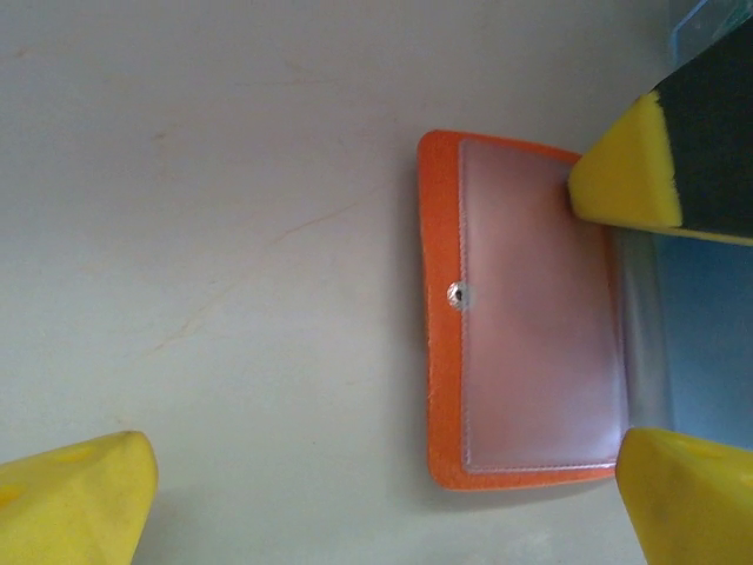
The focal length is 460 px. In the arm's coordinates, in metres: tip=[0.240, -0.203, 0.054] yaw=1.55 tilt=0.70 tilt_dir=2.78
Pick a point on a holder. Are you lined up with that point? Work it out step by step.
Holder: at (530, 318)
Going straight down, the gripper lands at: (346, 432)
Offset right in the picture ≈ 0.051 m
Offset up in the picture ≈ 0.031 m
Picture right, in the arm's axes = (cos(yaw), sin(yaw)) = (cos(1.55), sin(1.55)) = (0.021, 1.000)
Picture up, in the arm's axes = (-sin(yaw), cos(yaw)) = (-1.000, 0.021)
Move = offset right × picture right + offset up × picture up = 0.051 × (0.021, 1.000) + 0.031 × (-1.000, 0.021) = (-0.030, 0.052) m
Goal = tip + move = (0.240, -0.203) + (-0.030, 0.052) = (0.210, -0.151) m
Length of the move = √((-0.030)² + 0.052²) = 0.060 m
Lined up (within 0.02 m)? 0.060 ≥ 0.02, so no
